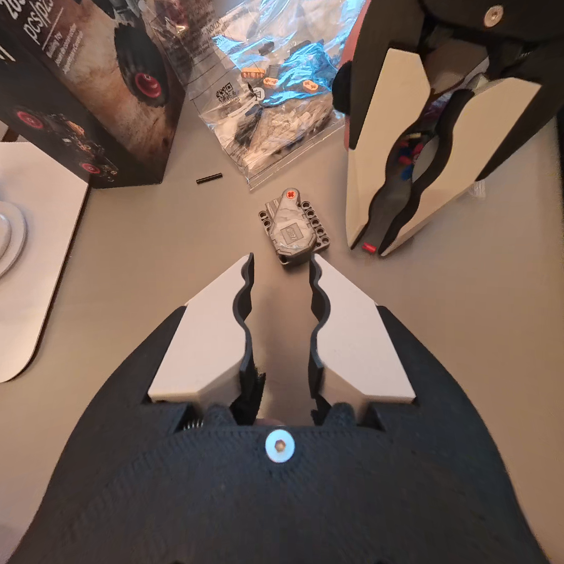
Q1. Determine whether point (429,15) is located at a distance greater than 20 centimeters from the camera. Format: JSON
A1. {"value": false}

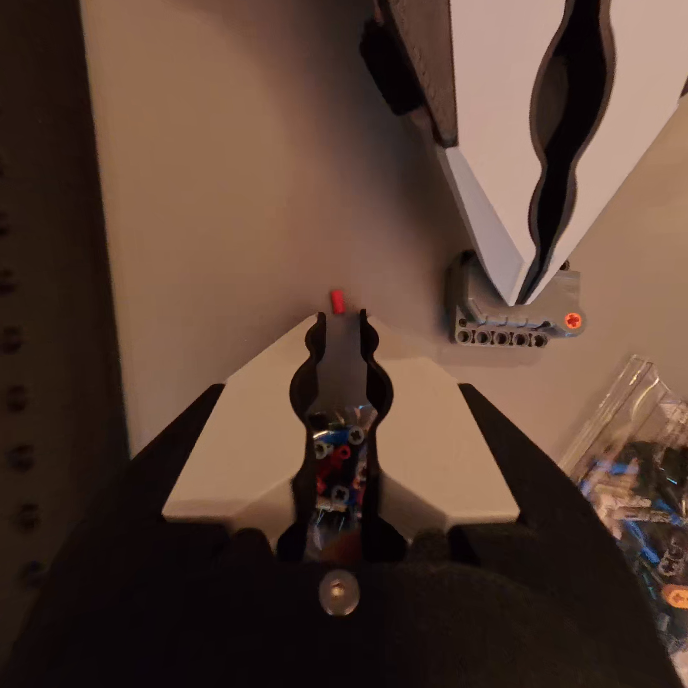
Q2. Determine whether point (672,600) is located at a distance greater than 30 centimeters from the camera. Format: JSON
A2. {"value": false}

